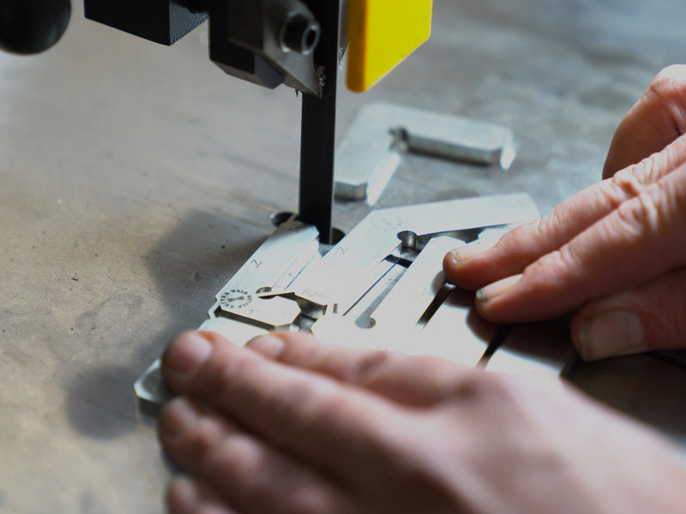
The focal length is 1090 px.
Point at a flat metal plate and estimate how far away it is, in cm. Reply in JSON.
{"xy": [411, 136], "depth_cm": 38.8}
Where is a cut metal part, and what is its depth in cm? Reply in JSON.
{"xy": [379, 290], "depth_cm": 30.2}
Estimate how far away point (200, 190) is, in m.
0.36
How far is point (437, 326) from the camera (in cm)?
28.3
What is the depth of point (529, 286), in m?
0.28
